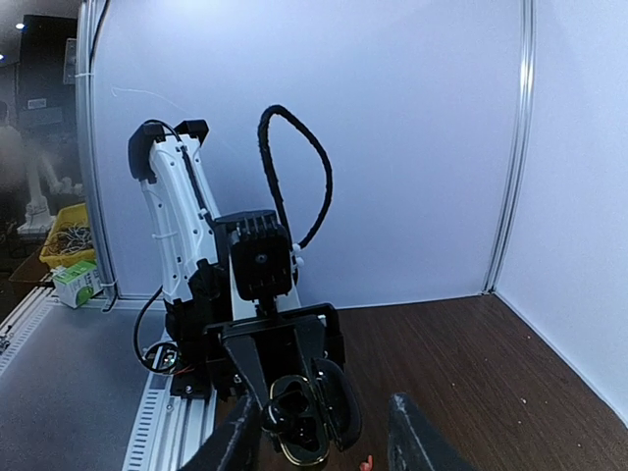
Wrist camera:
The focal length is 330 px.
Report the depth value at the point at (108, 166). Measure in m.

0.607 meters

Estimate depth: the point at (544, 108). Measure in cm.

64.1 centimeters

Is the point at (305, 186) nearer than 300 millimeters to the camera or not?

No

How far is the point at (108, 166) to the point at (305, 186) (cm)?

43.6 centimeters

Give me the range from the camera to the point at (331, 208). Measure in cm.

72.8 centimeters

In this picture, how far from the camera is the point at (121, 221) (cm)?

65.6 centimeters

